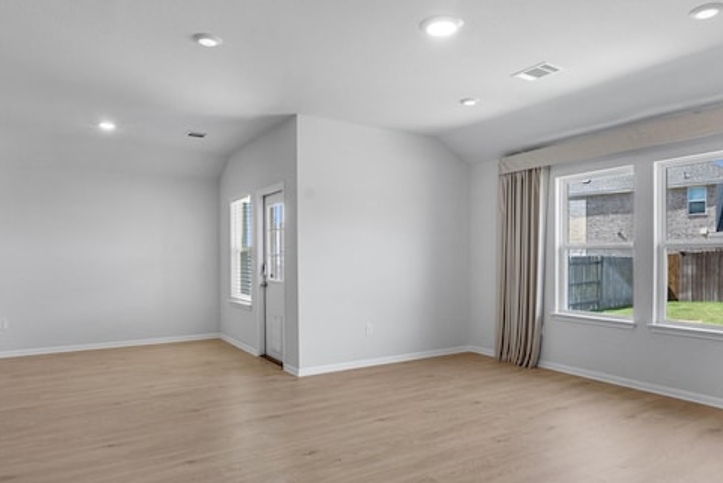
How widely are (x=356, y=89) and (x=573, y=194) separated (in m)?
2.57

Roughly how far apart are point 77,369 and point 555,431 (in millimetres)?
4985

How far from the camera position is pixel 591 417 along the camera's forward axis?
3.54m

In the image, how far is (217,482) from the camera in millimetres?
2656

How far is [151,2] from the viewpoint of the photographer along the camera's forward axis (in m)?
2.84

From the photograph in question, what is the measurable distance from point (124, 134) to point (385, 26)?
4.00m

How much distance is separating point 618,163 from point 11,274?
23.3 ft

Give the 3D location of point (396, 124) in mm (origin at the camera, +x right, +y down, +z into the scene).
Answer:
(385, -1263, 5368)

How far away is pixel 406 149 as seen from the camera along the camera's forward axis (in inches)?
226

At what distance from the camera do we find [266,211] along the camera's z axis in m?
5.98

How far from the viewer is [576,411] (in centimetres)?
369

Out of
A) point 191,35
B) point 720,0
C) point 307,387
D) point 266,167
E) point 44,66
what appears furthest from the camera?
point 266,167

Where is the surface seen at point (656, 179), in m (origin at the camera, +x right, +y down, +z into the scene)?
(2.63, -0.55, 4.27)

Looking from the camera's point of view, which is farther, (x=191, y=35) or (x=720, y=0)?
(x=191, y=35)

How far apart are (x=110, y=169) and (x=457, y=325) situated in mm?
5081

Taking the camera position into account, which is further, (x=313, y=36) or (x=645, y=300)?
(x=645, y=300)

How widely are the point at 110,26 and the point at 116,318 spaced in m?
4.79

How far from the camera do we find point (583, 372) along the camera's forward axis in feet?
15.7

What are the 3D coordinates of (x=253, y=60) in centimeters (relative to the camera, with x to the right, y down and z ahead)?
(-77, -129, 365)

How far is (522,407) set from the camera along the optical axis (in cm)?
384

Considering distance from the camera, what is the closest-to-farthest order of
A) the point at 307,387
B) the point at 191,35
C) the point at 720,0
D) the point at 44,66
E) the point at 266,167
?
the point at 720,0
the point at 191,35
the point at 44,66
the point at 307,387
the point at 266,167

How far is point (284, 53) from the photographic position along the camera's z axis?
3509mm

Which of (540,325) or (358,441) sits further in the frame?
(540,325)
